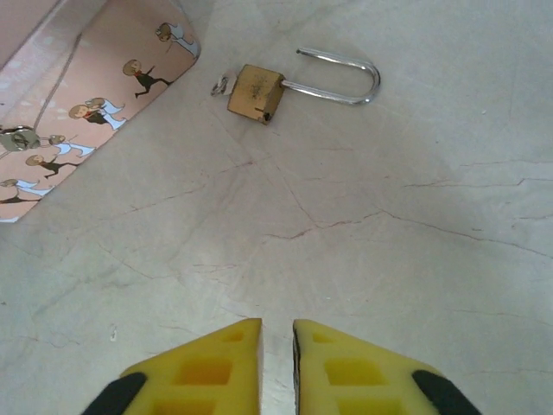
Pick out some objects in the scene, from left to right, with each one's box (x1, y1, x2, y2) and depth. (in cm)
1. pink cartoon notebook: [0, 0, 200, 222]; 19.5 cm
2. small silver padlock: [0, 125, 41, 151]; 21.4 cm
3. brass padlock: [211, 48, 381, 124]; 19.4 cm

